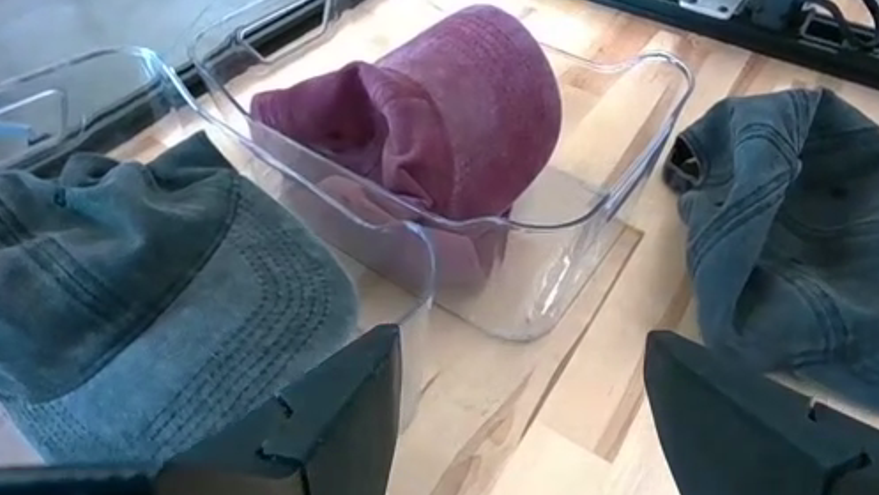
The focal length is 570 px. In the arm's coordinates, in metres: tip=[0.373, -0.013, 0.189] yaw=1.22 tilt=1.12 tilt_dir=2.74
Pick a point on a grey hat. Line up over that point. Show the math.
Grey hat: pixel (103, 301)
Where the gripper would land: below the picture
Offset right in the picture ≈ -0.151 m
Offset up in the picture ≈ 0.082 m
Picture right, in the arm's axes = (cos(yaw), sin(yaw)) = (cos(1.22), sin(1.22)) = (0.344, 0.939)
Picture up, in the arm's axes = (-sin(yaw), cos(yaw)) = (-0.939, 0.344)
Move = offset right × picture right + offset up × picture up = -0.151 × (0.344, 0.939) + 0.082 × (-0.939, 0.344) = (-0.129, -0.114) m
New position = tip + move = (0.373, -0.013) + (-0.129, -0.114) = (0.244, -0.127) m
Distance to move = √((-0.129)² + (-0.114)²) = 0.172 m
Lined up before moving (within 0.02 m)? 0.172 ≥ 0.02, so no
